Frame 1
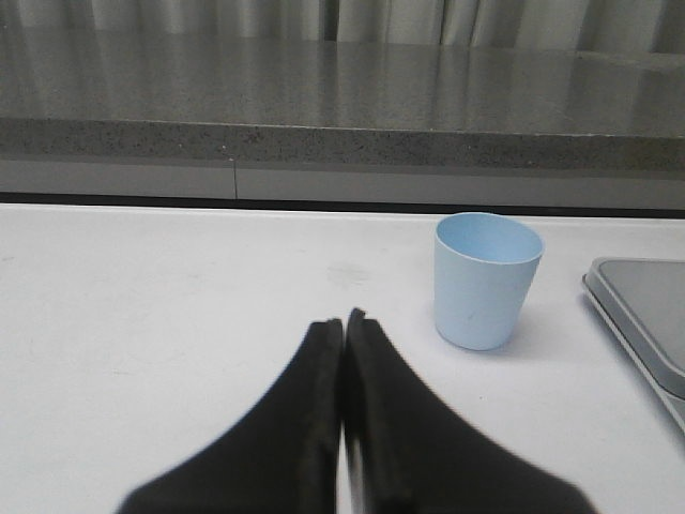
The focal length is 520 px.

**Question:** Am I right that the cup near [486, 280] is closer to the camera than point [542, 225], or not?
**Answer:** Yes

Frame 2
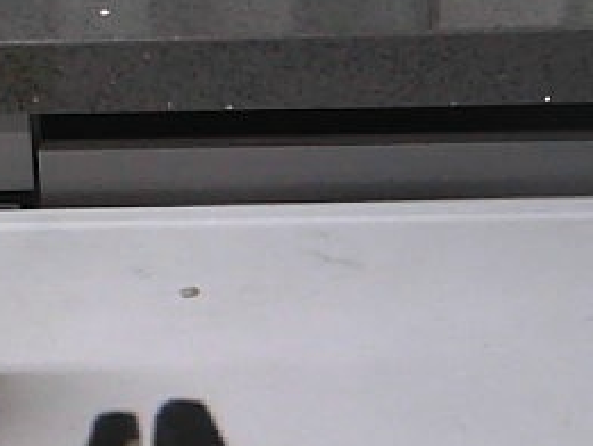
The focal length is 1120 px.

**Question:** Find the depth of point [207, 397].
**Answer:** 44.3 centimeters

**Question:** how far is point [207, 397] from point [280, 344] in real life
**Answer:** 4.8 centimeters

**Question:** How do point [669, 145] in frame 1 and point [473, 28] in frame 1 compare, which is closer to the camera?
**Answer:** Point [669, 145] in frame 1

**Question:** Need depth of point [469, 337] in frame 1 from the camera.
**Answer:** 38.0 centimeters

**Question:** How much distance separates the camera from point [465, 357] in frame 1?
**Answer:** 38.0 centimeters

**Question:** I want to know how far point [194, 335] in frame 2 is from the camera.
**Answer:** 48.4 centimeters

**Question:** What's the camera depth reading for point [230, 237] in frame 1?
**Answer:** 52.2 centimeters

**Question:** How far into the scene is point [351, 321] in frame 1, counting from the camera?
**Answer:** 12.0 centimeters

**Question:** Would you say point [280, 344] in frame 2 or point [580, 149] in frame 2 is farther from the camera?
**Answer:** Point [580, 149] in frame 2

